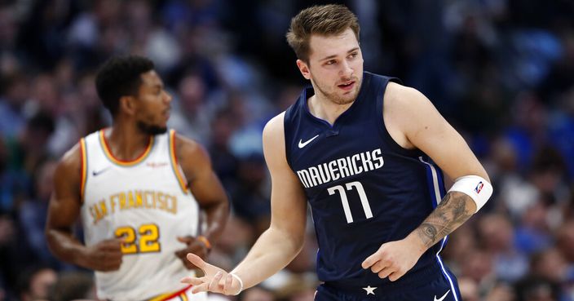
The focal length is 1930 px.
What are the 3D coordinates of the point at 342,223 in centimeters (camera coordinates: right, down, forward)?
(33, 43, 1144)

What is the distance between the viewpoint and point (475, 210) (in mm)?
10953

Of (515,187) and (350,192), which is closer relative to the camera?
(350,192)

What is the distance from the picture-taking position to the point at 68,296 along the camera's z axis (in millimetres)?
16391

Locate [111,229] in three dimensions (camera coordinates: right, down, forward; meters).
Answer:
(-1.27, 0.57, 14.00)

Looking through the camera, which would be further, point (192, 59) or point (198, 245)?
point (192, 59)

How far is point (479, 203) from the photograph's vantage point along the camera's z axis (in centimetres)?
1093

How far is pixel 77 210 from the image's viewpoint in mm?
14227

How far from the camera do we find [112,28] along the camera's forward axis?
26.1 m

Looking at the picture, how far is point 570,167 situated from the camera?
29453 mm

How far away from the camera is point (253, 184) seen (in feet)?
80.5

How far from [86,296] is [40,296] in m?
1.61

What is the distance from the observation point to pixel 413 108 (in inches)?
430

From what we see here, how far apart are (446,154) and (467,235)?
13.3 m

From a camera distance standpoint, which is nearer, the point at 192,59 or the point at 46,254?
the point at 46,254

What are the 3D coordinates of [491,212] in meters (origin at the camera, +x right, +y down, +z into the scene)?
(2.77, 0.84, 26.19)

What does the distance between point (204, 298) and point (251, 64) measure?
16.8m

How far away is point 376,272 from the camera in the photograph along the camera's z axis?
1090 centimetres

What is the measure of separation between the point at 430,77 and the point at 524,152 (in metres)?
2.02

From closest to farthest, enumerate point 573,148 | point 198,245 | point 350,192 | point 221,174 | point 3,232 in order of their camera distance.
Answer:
1. point 350,192
2. point 198,245
3. point 3,232
4. point 221,174
5. point 573,148

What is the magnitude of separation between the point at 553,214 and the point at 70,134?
7201 millimetres

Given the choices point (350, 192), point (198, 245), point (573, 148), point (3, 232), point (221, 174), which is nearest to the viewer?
point (350, 192)

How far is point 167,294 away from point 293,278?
8.03m
